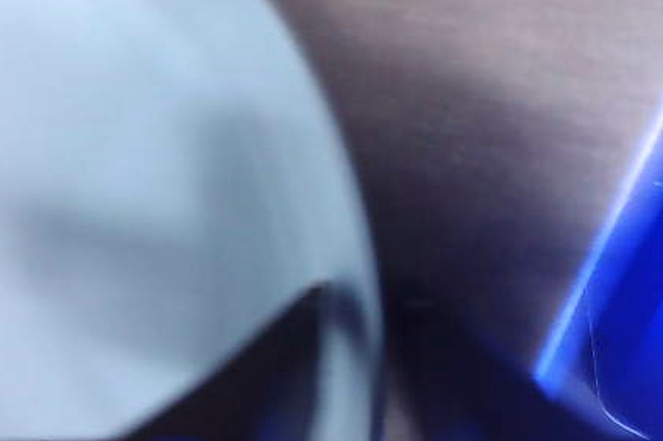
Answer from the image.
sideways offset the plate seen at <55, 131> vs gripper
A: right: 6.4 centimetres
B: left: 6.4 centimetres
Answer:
B: left: 6.4 centimetres
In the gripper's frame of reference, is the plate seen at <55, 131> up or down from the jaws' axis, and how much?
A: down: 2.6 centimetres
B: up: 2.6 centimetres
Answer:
B: up: 2.6 centimetres
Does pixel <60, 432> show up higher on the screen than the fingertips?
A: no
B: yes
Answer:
A: no
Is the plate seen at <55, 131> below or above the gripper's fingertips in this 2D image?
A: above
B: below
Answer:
A: above
